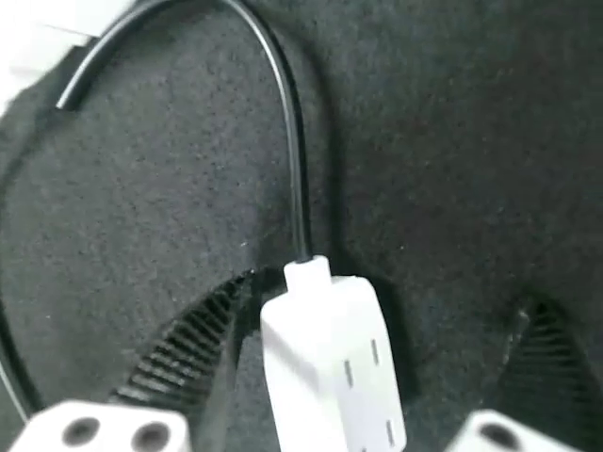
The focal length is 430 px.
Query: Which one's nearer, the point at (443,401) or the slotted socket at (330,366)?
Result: slotted socket at (330,366)
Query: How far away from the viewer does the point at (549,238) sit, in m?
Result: 0.100
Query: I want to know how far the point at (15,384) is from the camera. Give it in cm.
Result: 15.3
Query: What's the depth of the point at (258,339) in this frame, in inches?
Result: 4.9
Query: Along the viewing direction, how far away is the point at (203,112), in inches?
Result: 4.3
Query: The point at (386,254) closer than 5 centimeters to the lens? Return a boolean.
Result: False
